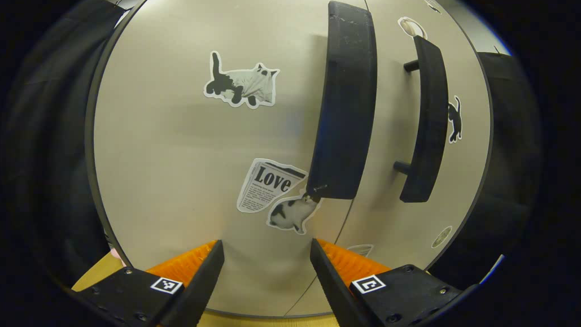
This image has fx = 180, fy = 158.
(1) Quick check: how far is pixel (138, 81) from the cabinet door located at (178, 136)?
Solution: approx. 70 mm
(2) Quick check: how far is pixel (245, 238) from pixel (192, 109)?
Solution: approx. 126 mm
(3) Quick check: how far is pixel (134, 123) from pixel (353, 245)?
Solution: approx. 240 mm
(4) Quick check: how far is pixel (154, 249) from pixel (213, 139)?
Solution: approx. 155 mm
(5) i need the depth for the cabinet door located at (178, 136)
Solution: approx. 111 mm
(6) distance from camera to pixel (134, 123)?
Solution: approx. 101 mm
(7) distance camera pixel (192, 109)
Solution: approx. 108 mm
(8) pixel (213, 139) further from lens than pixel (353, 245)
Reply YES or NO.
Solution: NO
